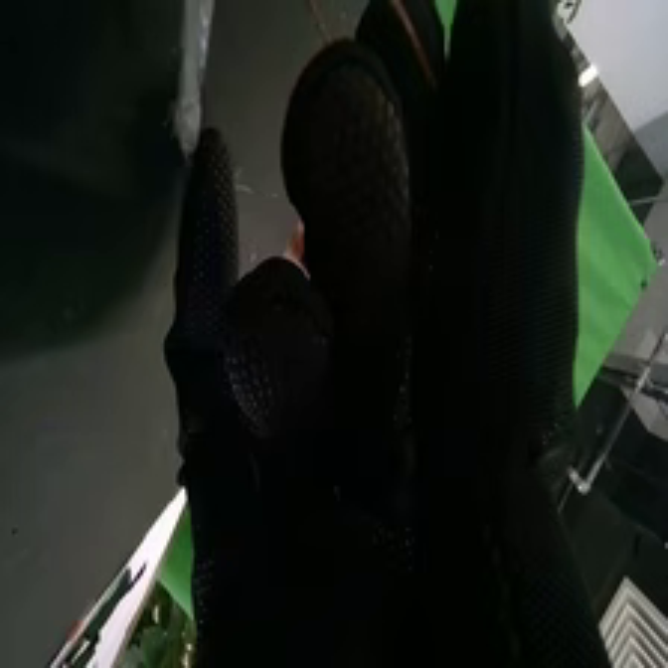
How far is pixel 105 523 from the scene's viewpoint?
0.597ft

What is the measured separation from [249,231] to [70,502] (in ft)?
0.36

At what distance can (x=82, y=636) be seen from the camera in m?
0.23

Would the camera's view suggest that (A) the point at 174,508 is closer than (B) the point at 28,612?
No

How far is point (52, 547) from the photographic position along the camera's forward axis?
0.464 feet

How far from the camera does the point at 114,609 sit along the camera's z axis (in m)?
0.28

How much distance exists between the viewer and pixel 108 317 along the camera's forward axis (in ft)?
0.37

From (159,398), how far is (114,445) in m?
0.03

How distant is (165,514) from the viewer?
30.7cm

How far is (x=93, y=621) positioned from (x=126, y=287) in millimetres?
196

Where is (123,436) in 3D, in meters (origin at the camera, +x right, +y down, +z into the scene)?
(-0.103, 0.028, 0.160)

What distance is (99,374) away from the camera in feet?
0.40

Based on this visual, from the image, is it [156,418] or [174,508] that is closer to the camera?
[156,418]

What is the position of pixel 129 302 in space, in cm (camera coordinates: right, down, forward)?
(-7.4, -0.6, 12.0)

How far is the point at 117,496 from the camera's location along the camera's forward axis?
0.18m

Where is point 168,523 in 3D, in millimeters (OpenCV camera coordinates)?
(-169, 107, 333)

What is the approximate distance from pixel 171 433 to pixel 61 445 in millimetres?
105

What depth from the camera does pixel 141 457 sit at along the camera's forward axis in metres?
0.19

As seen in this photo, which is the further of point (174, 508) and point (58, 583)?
point (174, 508)

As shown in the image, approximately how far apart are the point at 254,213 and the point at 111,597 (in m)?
0.20

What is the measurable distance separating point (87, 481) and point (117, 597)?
16.4 centimetres
